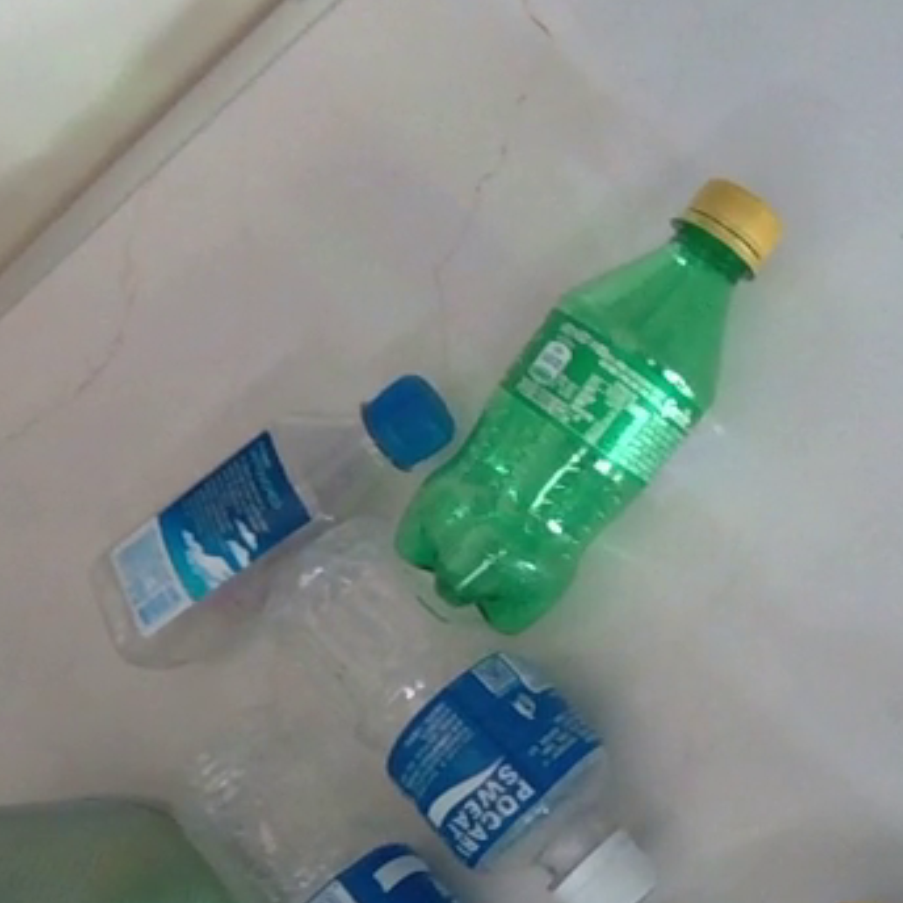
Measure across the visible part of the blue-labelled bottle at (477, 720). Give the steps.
Actual span ≈ 5.9 cm
Opposite edges: (400, 788), (535, 671)
Span in the image = sqrt((535 - 400)^2 + (788 - 671)^2) = 179 px
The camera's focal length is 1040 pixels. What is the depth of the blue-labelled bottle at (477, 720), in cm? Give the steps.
Distance = focal length * actual span / span in the image = 1040 * 5.9 / 179 = 34.3 cm
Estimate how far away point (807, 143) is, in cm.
35.2
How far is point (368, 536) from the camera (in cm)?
37.1
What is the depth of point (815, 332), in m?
0.35
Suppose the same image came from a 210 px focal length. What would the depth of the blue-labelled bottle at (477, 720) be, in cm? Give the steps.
Distance = focal length * actual span / span in the image = 210 * 5.9 / 179 = 6.9 cm
